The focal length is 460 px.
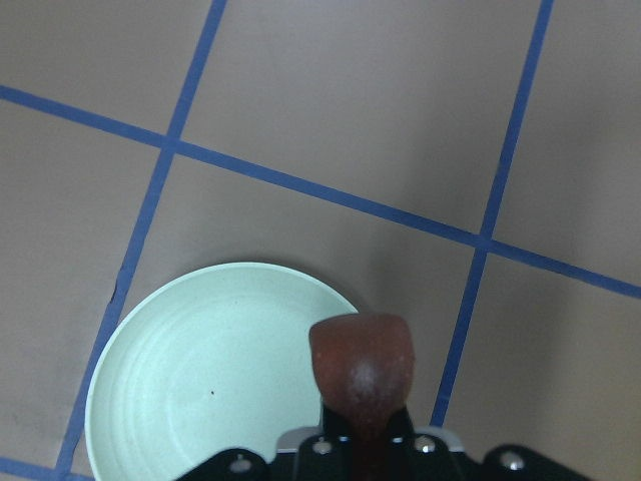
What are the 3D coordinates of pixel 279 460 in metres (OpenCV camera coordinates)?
(-0.011, 0.056, 0.117)

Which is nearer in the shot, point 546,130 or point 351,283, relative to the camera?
point 351,283

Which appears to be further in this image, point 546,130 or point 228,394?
point 546,130

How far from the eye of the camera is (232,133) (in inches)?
13.17

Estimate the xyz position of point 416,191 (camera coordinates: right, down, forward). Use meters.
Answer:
(0.068, -0.036, 0.345)

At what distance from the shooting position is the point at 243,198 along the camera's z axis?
332mm

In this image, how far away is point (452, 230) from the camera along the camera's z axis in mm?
345

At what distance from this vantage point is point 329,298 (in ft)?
1.025

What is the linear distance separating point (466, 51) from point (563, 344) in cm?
23.4

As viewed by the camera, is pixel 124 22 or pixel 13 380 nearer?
pixel 13 380

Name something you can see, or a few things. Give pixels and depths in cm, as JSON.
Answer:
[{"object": "bun", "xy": [361, 362], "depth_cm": 15.1}]

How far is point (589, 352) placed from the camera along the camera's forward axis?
35.0 cm

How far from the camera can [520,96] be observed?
357mm

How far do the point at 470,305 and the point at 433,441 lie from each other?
0.243m

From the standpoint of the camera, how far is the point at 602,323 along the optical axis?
35.2 centimetres

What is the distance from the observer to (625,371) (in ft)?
1.154

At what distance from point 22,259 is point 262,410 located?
0.195 m

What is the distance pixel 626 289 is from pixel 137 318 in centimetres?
35.8
